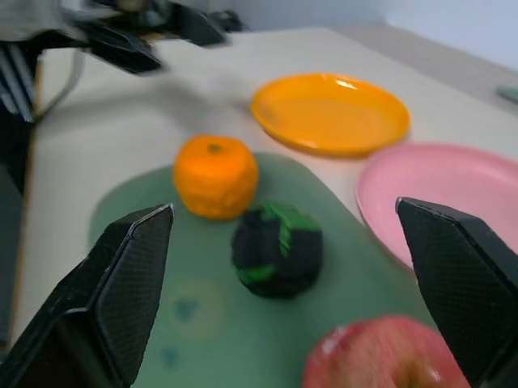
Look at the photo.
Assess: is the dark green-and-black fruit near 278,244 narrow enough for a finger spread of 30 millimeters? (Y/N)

N

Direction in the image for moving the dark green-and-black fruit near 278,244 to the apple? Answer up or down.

down

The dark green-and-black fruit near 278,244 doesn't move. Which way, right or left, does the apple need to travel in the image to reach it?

left

